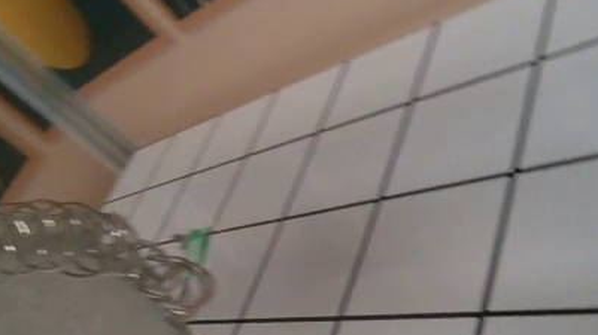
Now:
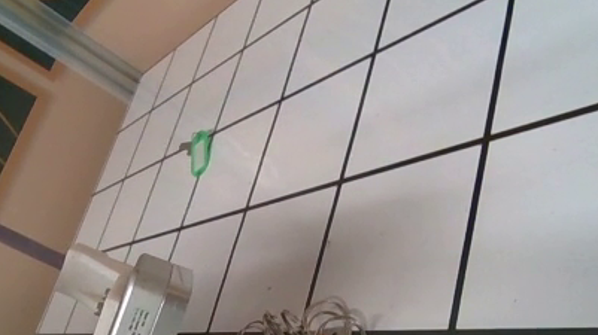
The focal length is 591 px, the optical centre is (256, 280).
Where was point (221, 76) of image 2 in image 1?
[221, 177]
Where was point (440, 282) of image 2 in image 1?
out of view
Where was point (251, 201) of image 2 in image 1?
[246, 314]
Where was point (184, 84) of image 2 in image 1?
[181, 173]
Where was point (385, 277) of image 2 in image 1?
out of view
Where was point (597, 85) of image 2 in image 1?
[585, 289]
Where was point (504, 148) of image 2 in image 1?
[500, 326]
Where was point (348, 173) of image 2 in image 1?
[348, 311]
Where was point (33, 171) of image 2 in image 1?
hidden
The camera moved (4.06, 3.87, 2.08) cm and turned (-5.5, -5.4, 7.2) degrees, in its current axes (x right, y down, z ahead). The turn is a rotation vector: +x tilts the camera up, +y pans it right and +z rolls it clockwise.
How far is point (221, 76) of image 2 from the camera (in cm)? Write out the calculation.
Match in image 1: (221, 177)
Lens distortion: small
Without the rotation = (221, 177) rotated by (5.5, 5.4, -7.2) degrees = (260, 120)
Parallax in y = 120 − 76 = 44 px
Pixels from centre = 120 − 280 = -160 px
Depth = (focal length × move down − pixels from centre × move ahead) / parallax = (591 × 3.87 − (-160) × 2.08) / 44 = (2287.17 − (-332.8)) / 44 = 2619.97 / 44 = 59.5 cm
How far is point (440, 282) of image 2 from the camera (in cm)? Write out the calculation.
Match in image 1: out of view, so can't triangulate
Depth ≈ 27.1 cm
